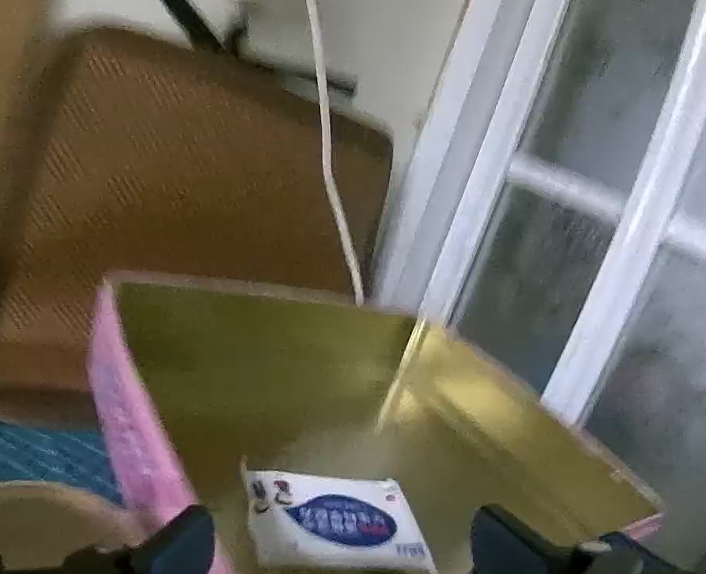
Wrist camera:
The actual distance between the spot at pixel (266, 244) and the spot at pixel (607, 421) is close to 0.334 m.
The actual distance between the spot at pixel (538, 62) and the spot at pixel (65, 349) is close to 0.531 m.
The actual distance between the spot at pixel (346, 37) and the spot at pixel (88, 448) is close to 0.423 m.
Of the spot at pixel (346, 37) and the spot at pixel (65, 349), the more distant from the viewpoint is the spot at pixel (346, 37).
When the spot at pixel (266, 244) and the spot at pixel (88, 448) are compared by distance to the camera, the closer is the spot at pixel (88, 448).
Looking at the spot at pixel (607, 421) and the spot at pixel (538, 62), the camera sits closer to the spot at pixel (607, 421).
